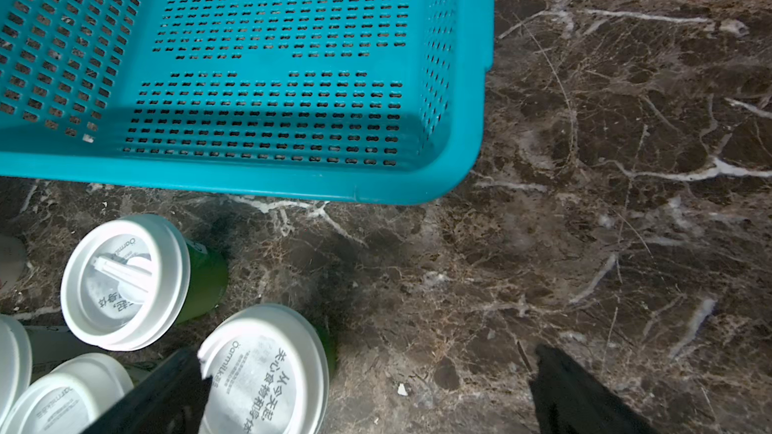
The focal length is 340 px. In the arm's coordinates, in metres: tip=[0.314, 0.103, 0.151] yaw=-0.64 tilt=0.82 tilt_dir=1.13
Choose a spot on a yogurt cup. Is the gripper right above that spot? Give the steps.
Yogurt cup: at (142, 279)
Spot straight below the gripper: (409, 324)
Gap right in the image: about -0.147 m
Gap up in the image: about 0.024 m
Image right, in the arm's axes = (cos(yaw), sin(yaw)) = (cos(-0.64), sin(-0.64)) = (0.802, -0.597)
Image up, in the arm's axes = (-sin(yaw), cos(yaw)) = (0.597, 0.802)
Move = gap right * image right + gap up * image up = -0.147 * (0.802, -0.597) + 0.024 * (0.597, 0.802) = (-0.104, 0.107) m
Target = tip + move = (0.314, 0.103) + (-0.104, 0.107) = (0.210, 0.210) m
Length of the move = sqrt((-0.104)^2 + 0.107^2) = 0.149 m
Lined up (within 0.02 m)? 0.149 >= 0.02, so no
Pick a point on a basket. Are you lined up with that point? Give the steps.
Basket: at (228, 28)
Spot straight below the gripper: (409, 324)
Gap right in the image: about -0.165 m
Gap up in the image: about 0.244 m
Image right, in the arm's axes = (cos(yaw), sin(yaw)) = (cos(-0.64), sin(-0.64)) = (0.802, -0.597)
Image up, in the arm's axes = (-sin(yaw), cos(yaw)) = (0.597, 0.802)
Move = gap right * image right + gap up * image up = -0.165 * (0.802, -0.597) + 0.244 * (0.597, 0.802) = (0.013, 0.294) m
Target = tip + move = (0.314, 0.103) + (0.013, 0.294) = (0.327, 0.397) m
Length of the move = sqrt(0.013^2 + 0.294^2) = 0.294 m
Lined up (within 0.02 m)? 0.294 >= 0.02, so no
